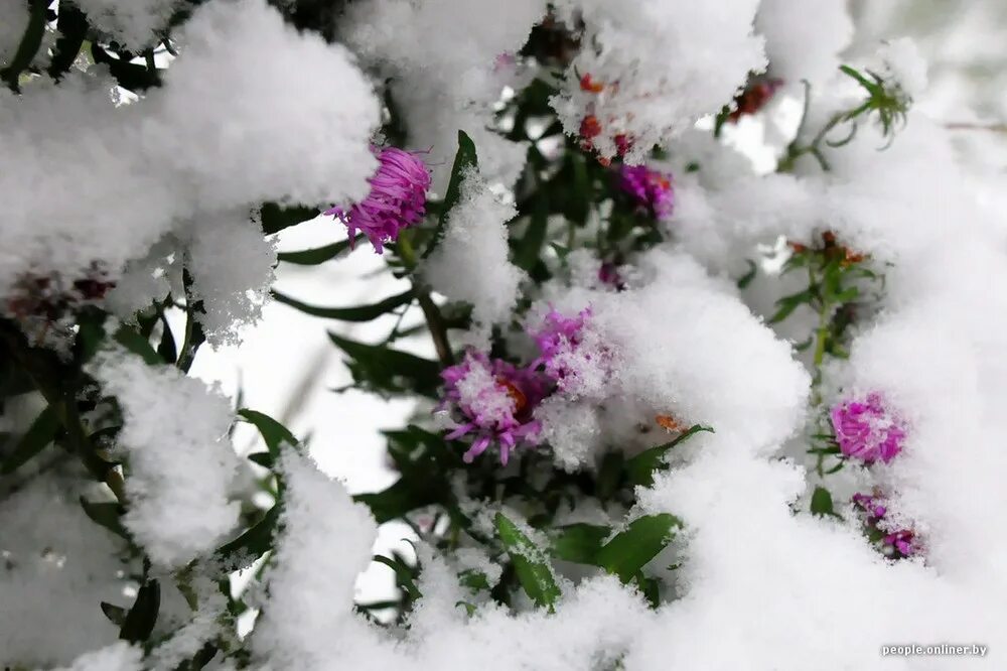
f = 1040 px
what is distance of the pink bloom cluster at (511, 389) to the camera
approx. 27 centimetres
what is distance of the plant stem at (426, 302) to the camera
approx. 29 centimetres
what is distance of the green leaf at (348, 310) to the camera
approx. 30 centimetres
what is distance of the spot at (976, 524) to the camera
approx. 28 centimetres
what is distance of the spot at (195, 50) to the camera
approx. 22 centimetres
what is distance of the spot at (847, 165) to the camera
approx. 33 centimetres
